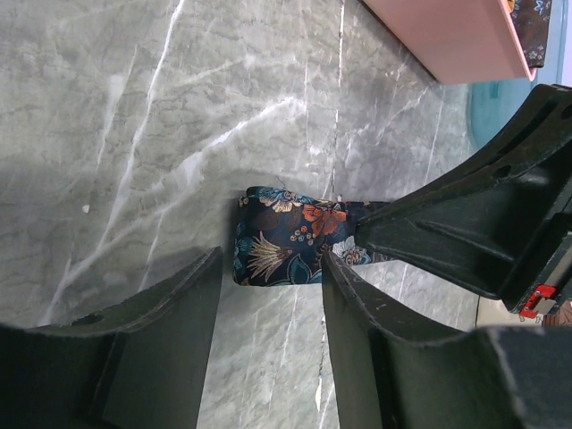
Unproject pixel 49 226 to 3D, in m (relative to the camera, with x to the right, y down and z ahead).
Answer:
(-0.080, 0.003, 0.118)

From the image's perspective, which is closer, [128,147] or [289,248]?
[128,147]

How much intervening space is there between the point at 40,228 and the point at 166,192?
0.157 feet

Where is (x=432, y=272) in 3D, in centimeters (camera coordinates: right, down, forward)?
(7.9, 3.0, 18.8)

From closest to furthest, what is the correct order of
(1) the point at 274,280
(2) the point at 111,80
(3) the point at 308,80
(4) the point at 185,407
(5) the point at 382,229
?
(4) the point at 185,407, (2) the point at 111,80, (1) the point at 274,280, (5) the point at 382,229, (3) the point at 308,80

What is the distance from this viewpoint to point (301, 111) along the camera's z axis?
212mm

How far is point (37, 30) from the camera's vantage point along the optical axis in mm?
112

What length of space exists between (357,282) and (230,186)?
9.1 centimetres

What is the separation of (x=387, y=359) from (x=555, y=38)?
53.7cm

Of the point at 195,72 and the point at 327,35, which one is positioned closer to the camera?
the point at 195,72

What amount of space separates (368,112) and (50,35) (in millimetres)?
213

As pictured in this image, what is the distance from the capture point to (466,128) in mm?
465

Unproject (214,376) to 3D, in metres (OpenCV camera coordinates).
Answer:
(-0.035, 0.081, 0.176)

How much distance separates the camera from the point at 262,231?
15.4 cm

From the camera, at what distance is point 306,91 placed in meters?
0.213

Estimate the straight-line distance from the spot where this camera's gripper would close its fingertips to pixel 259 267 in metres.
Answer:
0.008

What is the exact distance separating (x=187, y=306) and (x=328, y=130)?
16.9cm

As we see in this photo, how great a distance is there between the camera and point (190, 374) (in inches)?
4.05

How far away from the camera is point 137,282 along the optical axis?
0.468 ft

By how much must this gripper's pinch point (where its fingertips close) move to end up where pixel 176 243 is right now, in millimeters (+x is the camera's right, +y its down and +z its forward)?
(-42, -6, 5)

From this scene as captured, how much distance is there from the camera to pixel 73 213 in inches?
4.85

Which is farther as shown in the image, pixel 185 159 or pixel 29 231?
pixel 185 159

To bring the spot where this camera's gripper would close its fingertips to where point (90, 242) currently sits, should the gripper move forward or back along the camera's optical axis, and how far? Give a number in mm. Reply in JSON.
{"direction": "back", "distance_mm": 21}

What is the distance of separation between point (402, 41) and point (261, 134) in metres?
0.187

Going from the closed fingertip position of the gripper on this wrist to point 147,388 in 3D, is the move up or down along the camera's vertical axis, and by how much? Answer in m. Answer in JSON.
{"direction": "down", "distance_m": 0.018}

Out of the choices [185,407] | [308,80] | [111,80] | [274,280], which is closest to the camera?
[185,407]

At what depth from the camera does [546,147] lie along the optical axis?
0.478 feet
